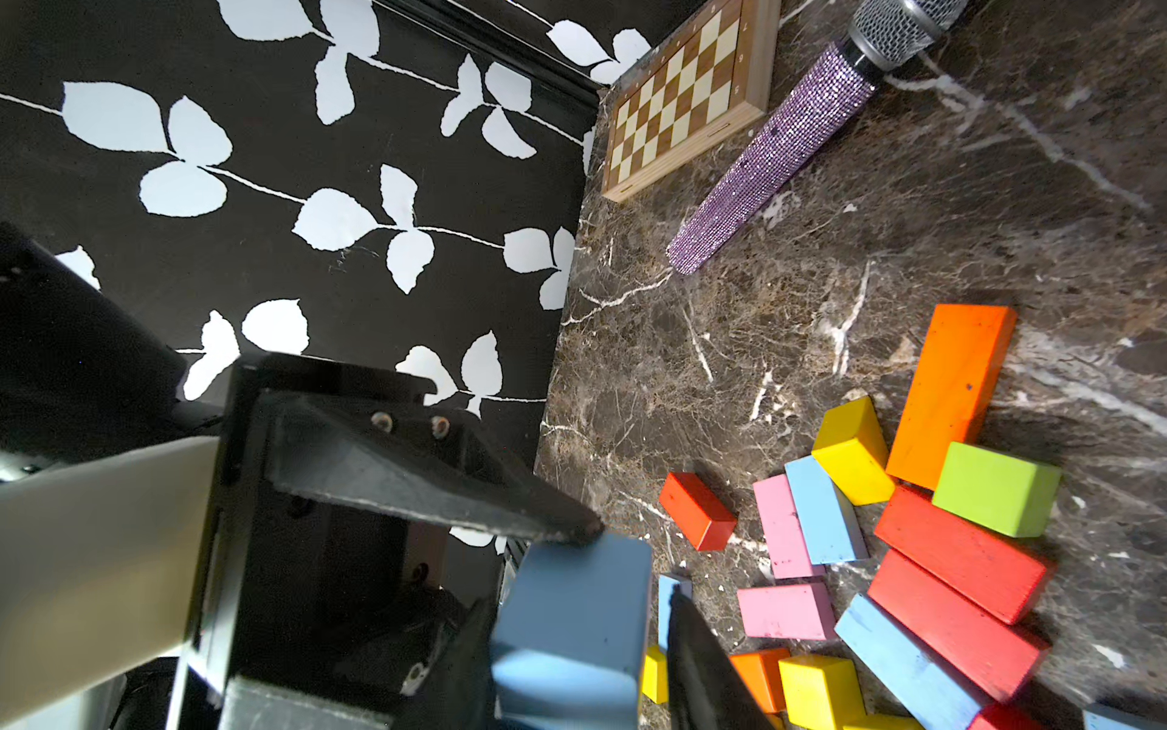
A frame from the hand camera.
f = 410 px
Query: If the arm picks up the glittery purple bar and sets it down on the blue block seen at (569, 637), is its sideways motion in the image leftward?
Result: yes
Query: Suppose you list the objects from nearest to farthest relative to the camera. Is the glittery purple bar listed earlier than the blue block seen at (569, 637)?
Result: no
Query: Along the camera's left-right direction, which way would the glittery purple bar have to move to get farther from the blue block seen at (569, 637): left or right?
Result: right
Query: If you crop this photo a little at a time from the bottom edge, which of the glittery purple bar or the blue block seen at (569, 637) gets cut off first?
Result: the blue block
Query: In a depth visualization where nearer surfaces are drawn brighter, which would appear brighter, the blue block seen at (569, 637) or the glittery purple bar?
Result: the blue block
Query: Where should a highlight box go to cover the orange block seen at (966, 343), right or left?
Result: right
